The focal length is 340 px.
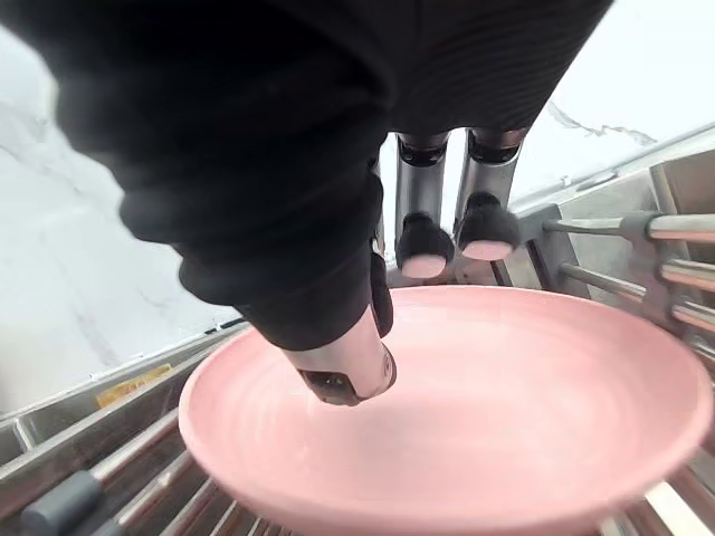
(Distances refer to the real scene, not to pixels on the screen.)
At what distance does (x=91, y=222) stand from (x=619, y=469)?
1.948 feet

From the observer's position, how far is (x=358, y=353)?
8.7 centimetres

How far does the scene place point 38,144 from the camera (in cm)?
46.8

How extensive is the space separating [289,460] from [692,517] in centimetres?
13.1

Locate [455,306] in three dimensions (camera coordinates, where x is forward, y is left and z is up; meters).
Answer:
(0.215, -0.068, -0.016)

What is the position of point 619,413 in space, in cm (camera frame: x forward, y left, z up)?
(11.0, -8.9, -4.3)

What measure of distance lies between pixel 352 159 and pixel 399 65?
16 millimetres

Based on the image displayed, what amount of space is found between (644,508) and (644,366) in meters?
0.04

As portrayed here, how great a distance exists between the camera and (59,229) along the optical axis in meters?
0.48

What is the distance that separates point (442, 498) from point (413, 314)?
0.12m

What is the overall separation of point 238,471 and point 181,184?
0.304 ft

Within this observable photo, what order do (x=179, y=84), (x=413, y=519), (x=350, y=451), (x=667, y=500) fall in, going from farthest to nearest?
(x=350, y=451) → (x=667, y=500) → (x=413, y=519) → (x=179, y=84)

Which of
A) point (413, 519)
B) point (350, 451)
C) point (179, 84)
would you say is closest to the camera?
point (179, 84)

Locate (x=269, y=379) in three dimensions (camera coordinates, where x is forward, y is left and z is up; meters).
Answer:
(0.172, 0.040, -0.049)

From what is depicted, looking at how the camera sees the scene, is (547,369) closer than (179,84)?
No

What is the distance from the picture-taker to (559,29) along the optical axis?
0.05m

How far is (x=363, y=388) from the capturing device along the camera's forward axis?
9.6 centimetres

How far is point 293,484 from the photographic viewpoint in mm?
121

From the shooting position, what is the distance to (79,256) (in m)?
0.48

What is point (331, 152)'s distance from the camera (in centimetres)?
4.8

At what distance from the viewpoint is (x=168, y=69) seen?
37 millimetres

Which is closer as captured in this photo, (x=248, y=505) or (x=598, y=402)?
(x=248, y=505)

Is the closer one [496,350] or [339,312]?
[339,312]
